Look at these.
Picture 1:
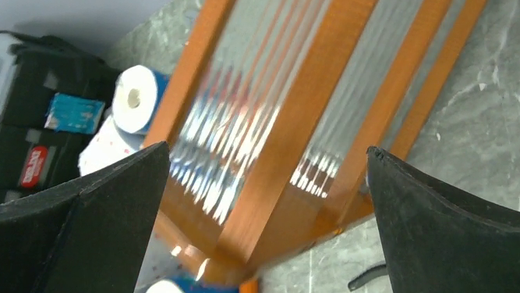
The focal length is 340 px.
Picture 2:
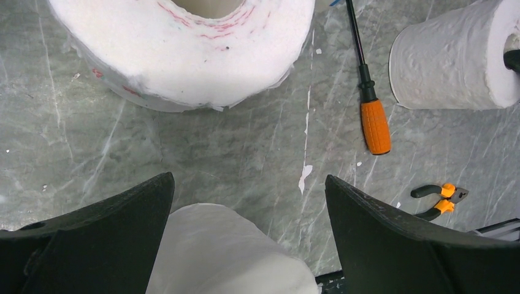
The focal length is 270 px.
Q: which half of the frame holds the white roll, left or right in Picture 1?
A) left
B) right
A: A
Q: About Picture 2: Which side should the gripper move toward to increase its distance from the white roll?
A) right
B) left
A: B
